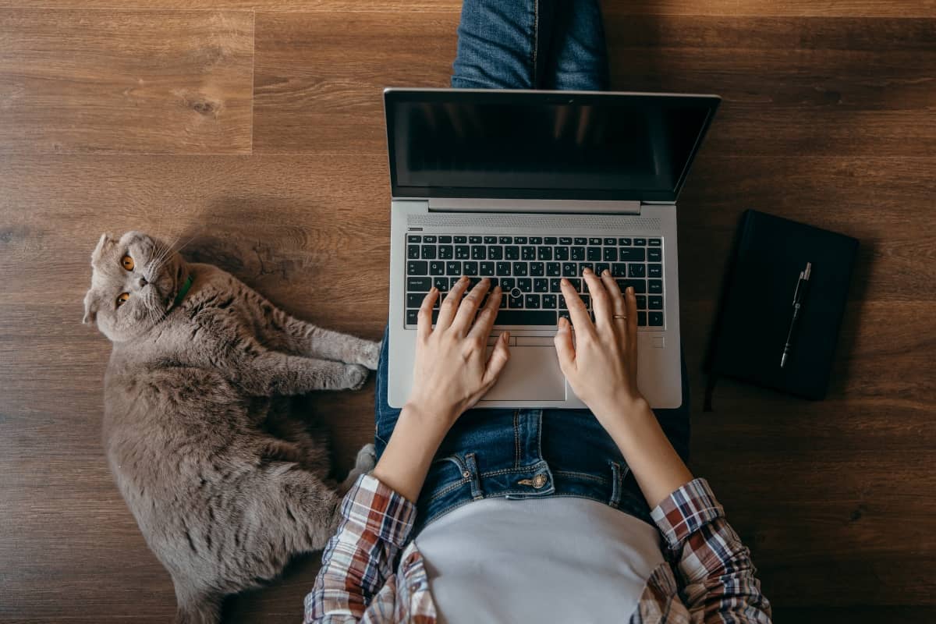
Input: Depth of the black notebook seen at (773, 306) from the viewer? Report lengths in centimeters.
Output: That's 93.4 cm.
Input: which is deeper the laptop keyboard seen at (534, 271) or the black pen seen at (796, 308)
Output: That's the black pen.
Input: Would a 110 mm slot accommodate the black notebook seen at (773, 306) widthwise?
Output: no
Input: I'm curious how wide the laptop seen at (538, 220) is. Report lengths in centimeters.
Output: About 31.0 cm across.
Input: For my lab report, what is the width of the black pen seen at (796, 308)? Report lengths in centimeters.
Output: 0.9 cm
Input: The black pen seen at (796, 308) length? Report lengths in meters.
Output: It measures roughly 0.141 m.
